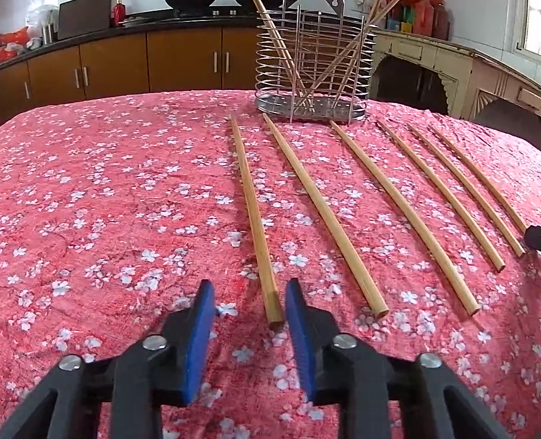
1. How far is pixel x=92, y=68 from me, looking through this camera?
Roughly 1.112 m.
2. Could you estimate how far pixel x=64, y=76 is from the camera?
Estimated at 1.090 m.
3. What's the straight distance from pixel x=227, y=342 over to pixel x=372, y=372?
About 0.065 m.
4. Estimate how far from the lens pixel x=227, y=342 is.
Around 0.111 m.
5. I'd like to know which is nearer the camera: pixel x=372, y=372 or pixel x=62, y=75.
Closer: pixel x=372, y=372
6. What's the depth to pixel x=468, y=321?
Roughly 0.123 m from the viewpoint.
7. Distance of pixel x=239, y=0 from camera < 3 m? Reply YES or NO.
YES
